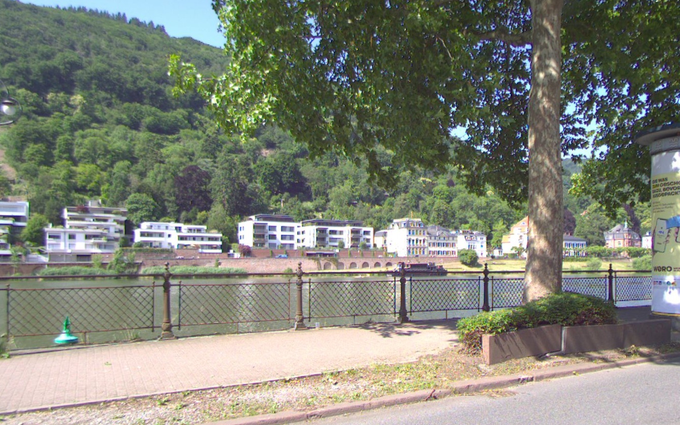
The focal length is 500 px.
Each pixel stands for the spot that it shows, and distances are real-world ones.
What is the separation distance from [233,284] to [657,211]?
915 cm

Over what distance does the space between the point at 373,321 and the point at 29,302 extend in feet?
20.2

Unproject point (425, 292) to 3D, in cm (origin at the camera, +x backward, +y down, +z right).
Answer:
(-1157, 179, 200)

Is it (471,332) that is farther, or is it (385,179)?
(385,179)

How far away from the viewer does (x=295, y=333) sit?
8998 millimetres

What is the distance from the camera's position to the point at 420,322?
10.4 meters

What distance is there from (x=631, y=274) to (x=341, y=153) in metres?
11.1

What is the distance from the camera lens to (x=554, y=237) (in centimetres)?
877

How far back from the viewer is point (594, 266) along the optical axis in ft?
47.1

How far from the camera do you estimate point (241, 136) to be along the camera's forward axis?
8401 mm

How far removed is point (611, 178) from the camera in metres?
21.2

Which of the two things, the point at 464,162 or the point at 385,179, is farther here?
the point at 464,162

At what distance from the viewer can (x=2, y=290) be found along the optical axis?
7919 mm

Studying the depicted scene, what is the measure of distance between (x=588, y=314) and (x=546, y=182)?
89.7 inches

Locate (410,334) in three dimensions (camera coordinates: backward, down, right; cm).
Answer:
(-906, 215, 129)

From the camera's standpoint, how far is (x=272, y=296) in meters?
9.90

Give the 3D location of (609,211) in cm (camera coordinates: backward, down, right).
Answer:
(-2260, -6, 1247)

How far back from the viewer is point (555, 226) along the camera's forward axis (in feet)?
28.7

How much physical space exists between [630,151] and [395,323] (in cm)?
1220

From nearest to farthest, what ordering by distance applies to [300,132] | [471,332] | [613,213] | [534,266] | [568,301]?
[471,332], [568,301], [534,266], [300,132], [613,213]

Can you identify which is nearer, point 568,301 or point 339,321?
point 568,301

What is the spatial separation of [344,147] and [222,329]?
3.95 meters

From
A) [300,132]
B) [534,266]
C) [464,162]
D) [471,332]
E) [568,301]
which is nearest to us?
[471,332]
